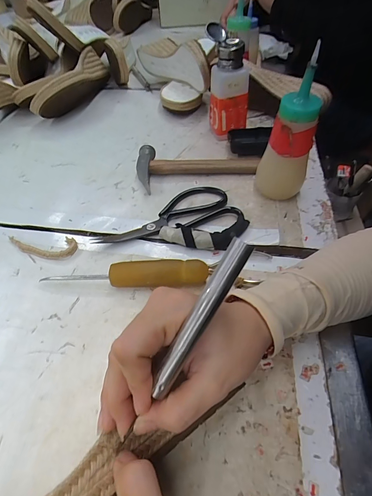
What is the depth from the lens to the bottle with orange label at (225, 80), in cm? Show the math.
Edges: (219, 23), (221, 138)
True size across the line of sight ~ 18.8 cm
Size in pixels = sqrt((221 - 219)**2 + (138 - 23)**2) = 115 px
Focal length ~ 290 px
Depth = focal length * true size / size in pixels = 290 * 18.8 / 115 = 47.4 cm
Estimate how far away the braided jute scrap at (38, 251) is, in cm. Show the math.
Edges: (11, 243), (77, 243)
True size across the line of sight ~ 8.3 cm
Size in pixels = 77 - 11 = 66 px
Depth = focal length * true size / size in pixels = 290 * 8.3 / 66 = 36.5 cm
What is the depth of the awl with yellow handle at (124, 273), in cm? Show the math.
Edges: (44, 278), (207, 278)
True size across the line of sight ~ 17.9 cm
Size in pixels = 207 - 44 = 163 px
Depth = focal length * true size / size in pixels = 290 * 17.9 / 163 = 31.8 cm
